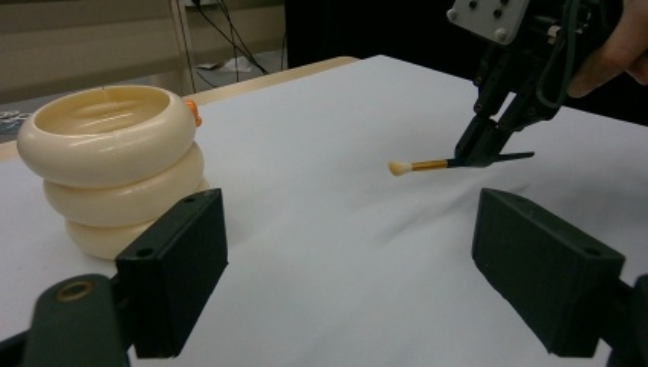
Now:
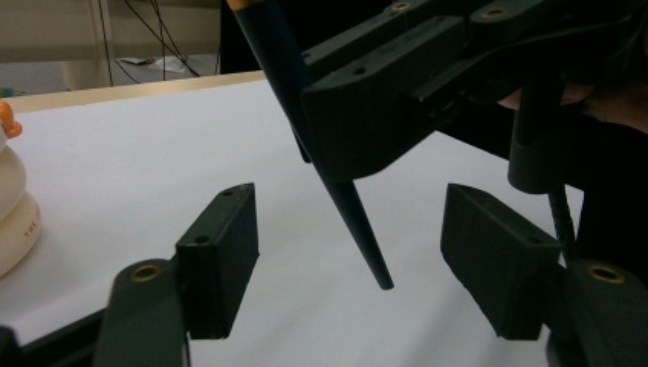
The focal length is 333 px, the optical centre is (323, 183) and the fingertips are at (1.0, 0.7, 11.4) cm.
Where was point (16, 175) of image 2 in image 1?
[196, 164]
